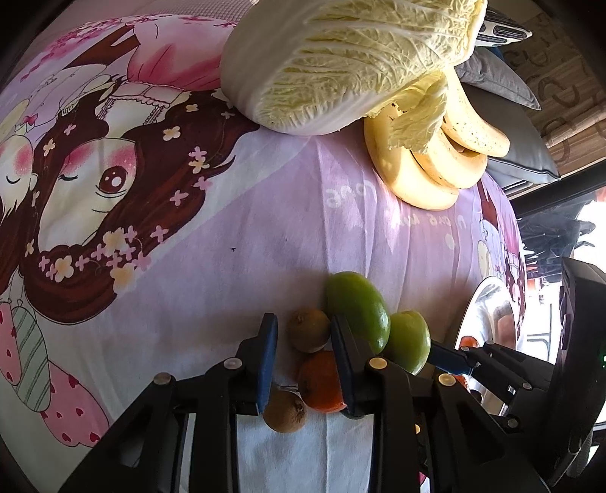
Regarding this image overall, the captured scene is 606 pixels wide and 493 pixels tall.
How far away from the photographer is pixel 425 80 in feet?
0.27

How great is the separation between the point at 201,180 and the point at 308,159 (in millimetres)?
77

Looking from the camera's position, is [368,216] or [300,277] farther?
[368,216]

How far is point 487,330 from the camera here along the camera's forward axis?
23.3 centimetres

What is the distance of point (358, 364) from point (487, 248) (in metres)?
0.32

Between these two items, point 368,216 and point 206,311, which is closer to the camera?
point 206,311

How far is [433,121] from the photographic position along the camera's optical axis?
0.09 metres

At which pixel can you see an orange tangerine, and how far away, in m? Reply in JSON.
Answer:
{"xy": [319, 381], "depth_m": 0.109}

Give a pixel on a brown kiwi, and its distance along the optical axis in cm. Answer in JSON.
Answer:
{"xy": [307, 329], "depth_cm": 12.0}

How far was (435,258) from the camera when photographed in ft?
0.65

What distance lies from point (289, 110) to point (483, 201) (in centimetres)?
35.6

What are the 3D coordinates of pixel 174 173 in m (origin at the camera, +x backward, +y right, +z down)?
(-0.119, -0.078, -0.053)

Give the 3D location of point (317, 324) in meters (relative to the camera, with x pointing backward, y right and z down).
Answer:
(-0.121, 0.008, 0.034)

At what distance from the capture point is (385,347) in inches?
5.60

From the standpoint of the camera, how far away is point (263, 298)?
0.421ft

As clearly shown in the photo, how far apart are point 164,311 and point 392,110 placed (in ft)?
0.65

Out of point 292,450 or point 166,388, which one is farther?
point 292,450

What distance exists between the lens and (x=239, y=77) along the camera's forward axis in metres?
0.10

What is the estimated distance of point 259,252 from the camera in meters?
0.13

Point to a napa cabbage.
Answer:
(340, 61)
